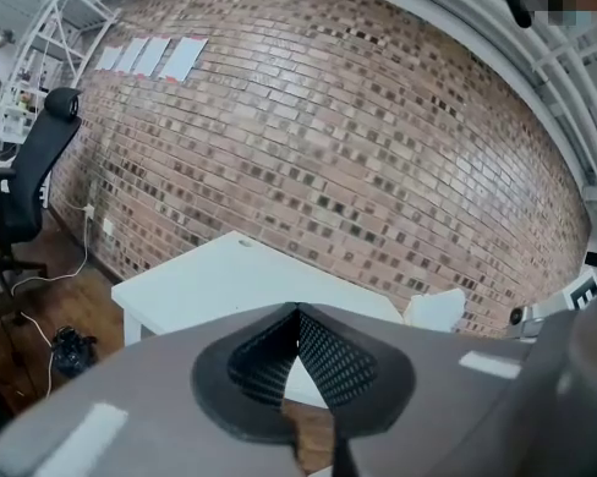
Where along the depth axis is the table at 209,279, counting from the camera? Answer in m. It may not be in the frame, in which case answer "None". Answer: around 0.425 metres
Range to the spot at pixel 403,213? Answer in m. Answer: around 0.785 metres
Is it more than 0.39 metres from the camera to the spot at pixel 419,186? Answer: yes
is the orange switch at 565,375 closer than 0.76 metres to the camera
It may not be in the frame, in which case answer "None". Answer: None
